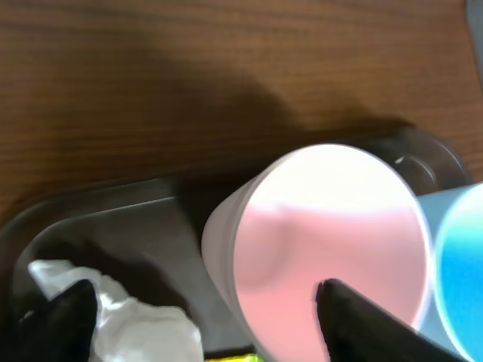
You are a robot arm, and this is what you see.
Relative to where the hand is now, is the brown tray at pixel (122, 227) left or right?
Left, judging by the image.
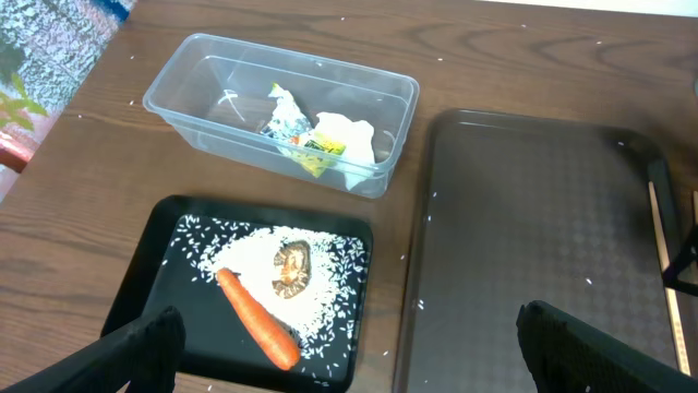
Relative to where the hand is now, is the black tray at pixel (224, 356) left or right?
Left, judging by the image.
